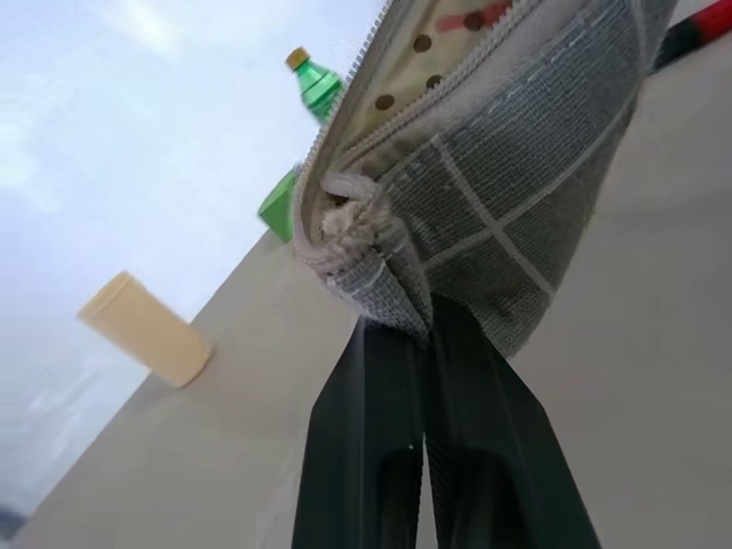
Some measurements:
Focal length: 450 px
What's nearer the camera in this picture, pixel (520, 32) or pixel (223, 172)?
Pixel (520, 32)
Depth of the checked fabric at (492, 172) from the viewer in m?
0.082 m
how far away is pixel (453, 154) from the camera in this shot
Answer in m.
0.080 m
